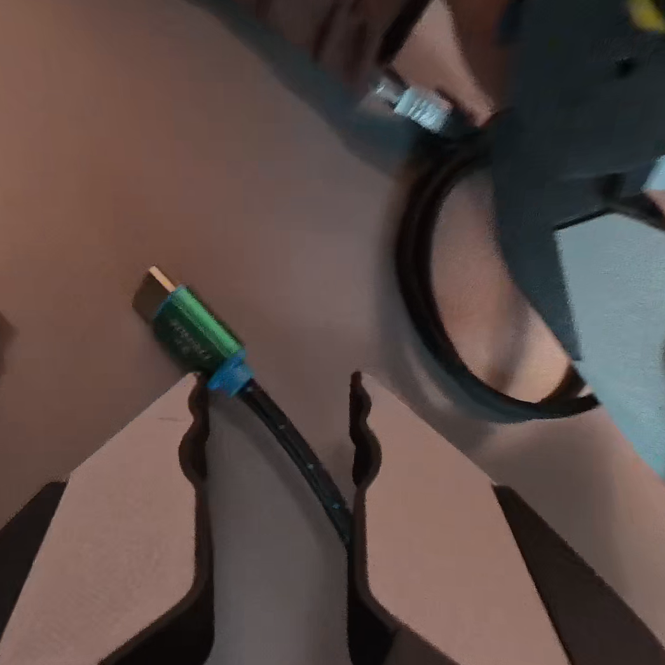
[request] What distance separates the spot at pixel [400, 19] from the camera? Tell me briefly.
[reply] In camera coordinates, the spot at pixel [400, 19] has a depth of 207 mm.
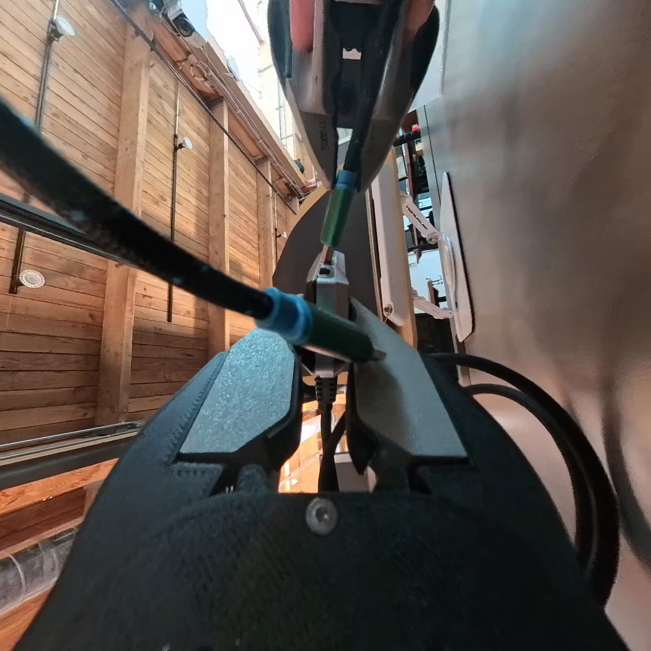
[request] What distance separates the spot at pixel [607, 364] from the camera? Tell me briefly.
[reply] In camera coordinates, the spot at pixel [607, 364] has a depth of 97 mm.
